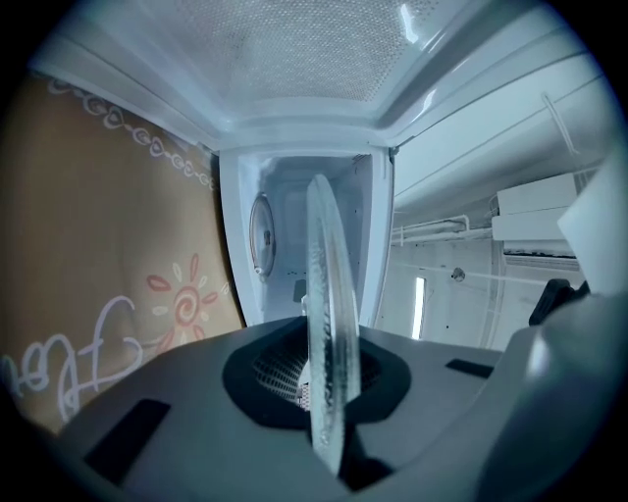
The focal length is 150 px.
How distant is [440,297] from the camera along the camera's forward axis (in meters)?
2.455

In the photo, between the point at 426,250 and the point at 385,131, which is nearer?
the point at 385,131

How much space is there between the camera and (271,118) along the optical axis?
0.107m

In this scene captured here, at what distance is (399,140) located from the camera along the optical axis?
13.4 centimetres

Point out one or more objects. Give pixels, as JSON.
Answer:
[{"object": "plate", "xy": [329, 323]}]

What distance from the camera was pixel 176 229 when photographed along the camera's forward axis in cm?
11.8

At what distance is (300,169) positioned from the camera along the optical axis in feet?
1.130

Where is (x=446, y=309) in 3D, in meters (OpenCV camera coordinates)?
(2.641, 1.220, 2.242)

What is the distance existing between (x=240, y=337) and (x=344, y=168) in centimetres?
31.0

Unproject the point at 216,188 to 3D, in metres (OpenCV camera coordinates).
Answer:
(-0.141, -0.086, 0.185)

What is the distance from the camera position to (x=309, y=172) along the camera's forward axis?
1.178 feet

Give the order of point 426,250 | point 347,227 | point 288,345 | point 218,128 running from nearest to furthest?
point 288,345 < point 218,128 < point 347,227 < point 426,250

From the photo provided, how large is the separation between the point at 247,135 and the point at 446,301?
143.86 inches

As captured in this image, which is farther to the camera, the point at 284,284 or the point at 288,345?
the point at 284,284

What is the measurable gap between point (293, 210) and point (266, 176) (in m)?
0.159

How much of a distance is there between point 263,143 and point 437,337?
4.012 metres

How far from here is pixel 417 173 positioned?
1175mm

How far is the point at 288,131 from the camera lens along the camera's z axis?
130 millimetres
